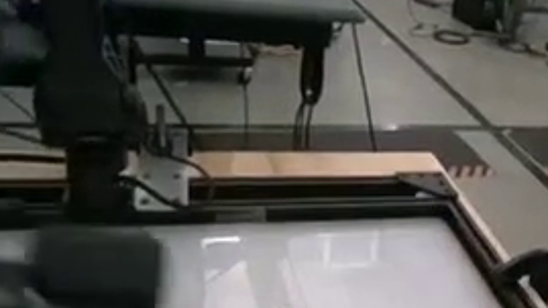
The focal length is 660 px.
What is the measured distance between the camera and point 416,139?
10.430 ft

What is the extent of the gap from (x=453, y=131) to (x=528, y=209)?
0.814m

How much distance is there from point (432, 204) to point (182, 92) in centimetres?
265.8

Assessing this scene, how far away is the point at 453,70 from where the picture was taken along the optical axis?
14.019 feet

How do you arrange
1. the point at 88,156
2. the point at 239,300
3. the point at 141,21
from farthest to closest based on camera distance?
the point at 141,21, the point at 88,156, the point at 239,300

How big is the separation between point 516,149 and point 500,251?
265.0cm

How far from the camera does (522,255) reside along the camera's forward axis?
611 mm

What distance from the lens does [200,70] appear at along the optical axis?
3635 millimetres

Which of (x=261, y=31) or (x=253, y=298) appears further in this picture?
(x=261, y=31)

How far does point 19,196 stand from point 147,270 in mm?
549

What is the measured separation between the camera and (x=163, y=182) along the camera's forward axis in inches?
28.89

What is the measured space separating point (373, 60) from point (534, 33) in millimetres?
1620

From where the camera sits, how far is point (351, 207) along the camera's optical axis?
2.415 feet

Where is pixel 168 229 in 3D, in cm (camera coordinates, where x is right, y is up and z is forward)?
(-10.4, -7.8, 70.6)

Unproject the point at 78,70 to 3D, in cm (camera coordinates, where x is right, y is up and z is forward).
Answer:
(-16.0, 6.8, 61.9)

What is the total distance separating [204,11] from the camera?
103.1 centimetres

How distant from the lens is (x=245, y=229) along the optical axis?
712mm

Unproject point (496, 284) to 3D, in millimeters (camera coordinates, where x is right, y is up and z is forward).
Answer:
(215, -126, 610)

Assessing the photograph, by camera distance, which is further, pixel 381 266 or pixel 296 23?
pixel 296 23

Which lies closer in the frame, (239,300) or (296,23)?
(239,300)

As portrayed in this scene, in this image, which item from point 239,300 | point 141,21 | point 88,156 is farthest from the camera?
point 141,21

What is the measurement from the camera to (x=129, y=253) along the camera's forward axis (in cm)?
22.4

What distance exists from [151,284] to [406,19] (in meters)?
5.346
